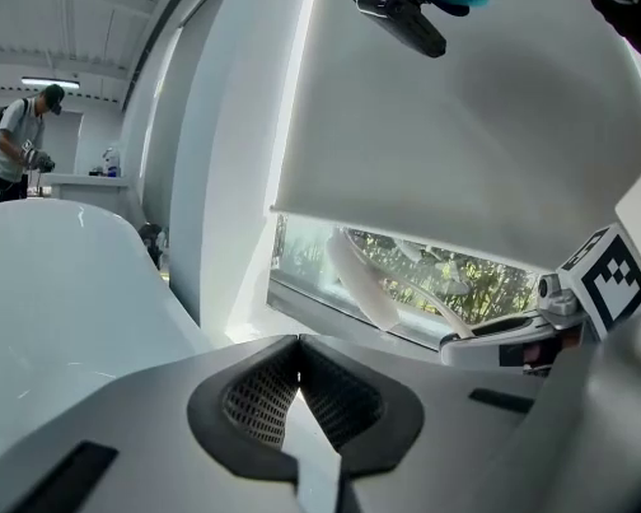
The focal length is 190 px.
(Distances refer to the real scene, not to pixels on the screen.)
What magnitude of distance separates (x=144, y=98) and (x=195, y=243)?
2458 mm

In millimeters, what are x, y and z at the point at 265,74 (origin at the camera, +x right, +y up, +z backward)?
(-119, 422, -325)

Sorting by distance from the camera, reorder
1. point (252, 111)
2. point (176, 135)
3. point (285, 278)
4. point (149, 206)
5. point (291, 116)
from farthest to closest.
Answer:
point (149, 206)
point (176, 135)
point (285, 278)
point (291, 116)
point (252, 111)

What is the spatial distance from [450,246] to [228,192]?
41.6cm

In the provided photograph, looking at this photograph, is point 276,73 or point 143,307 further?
point 276,73

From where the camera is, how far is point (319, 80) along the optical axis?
364mm

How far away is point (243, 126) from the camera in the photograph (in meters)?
0.332

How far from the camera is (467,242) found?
0.265 m

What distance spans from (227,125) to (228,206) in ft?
0.549

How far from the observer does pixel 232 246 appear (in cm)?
39.4

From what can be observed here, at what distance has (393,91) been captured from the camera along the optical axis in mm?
302

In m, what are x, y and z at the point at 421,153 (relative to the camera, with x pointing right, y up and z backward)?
(0.183, 0.179, -0.297)

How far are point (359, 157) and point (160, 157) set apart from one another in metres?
1.669

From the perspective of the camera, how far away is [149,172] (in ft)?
4.264

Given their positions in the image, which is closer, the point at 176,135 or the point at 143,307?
the point at 143,307

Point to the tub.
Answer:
[20,301]

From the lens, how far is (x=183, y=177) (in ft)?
1.179

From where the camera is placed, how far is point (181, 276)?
15.52 inches
